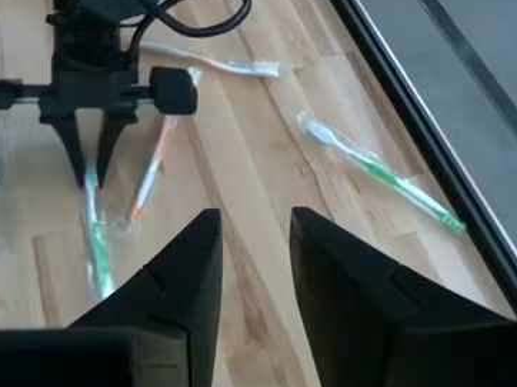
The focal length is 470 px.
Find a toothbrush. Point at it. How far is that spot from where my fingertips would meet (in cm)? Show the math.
Where the fingertips would meet: pixel (265, 234), depth ≈ 10.9 cm
Toothbrush: pixel (326, 134), depth ≈ 49.2 cm
Forward = object depth - fingertip depth = 49.2 - 10.9 = 38.3 cm
Right of the fingertips ≈ 10.2 cm
Down from the fingertips ≈ -4.0 cm
Distance = sqrt(forward^2 + right^2 + down^2) = sqrt(38.3^2 + 10.2^2 + (-4.0)^2) = 39.8 cm
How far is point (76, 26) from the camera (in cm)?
36.9
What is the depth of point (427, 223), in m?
0.464
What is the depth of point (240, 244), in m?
0.429
